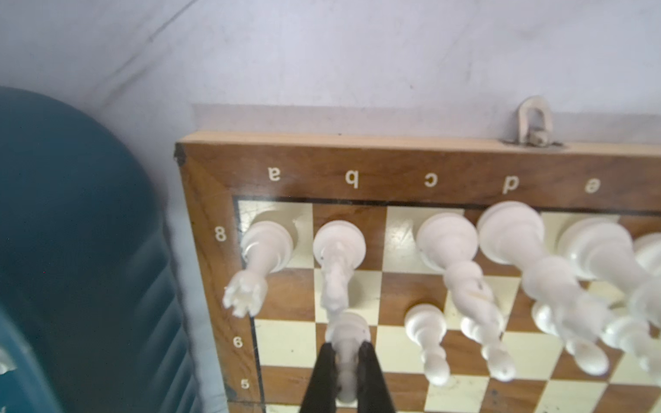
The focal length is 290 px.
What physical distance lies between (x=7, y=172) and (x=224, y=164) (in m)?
0.047

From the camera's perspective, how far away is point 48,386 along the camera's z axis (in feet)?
0.215

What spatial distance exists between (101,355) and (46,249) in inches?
1.24

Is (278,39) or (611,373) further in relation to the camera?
(611,373)

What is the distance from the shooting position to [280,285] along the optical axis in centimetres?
11.5

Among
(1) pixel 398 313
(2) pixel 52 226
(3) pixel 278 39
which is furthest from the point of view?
(1) pixel 398 313

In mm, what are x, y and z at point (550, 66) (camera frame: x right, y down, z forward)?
(71, -42, 88)

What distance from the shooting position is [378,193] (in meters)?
0.095

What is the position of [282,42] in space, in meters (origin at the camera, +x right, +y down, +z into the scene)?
(-0.015, -0.049, 0.092)

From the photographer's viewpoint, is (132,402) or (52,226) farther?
(132,402)

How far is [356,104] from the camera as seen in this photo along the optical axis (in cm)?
9.8

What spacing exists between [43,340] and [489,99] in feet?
0.427

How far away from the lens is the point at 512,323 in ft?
0.373

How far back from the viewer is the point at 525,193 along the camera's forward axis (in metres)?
0.091

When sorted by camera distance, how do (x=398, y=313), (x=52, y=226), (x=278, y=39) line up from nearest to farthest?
(x=52, y=226)
(x=278, y=39)
(x=398, y=313)

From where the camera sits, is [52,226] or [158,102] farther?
[158,102]

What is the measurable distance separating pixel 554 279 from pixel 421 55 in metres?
0.070

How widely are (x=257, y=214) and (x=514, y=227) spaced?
8.4 centimetres

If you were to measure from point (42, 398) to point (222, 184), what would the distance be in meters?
0.061

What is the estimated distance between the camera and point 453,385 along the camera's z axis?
0.132 metres

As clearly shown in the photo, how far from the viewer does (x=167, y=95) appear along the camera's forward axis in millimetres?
102

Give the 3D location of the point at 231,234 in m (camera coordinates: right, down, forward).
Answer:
(-0.035, 0.009, 0.107)

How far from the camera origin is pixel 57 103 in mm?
97
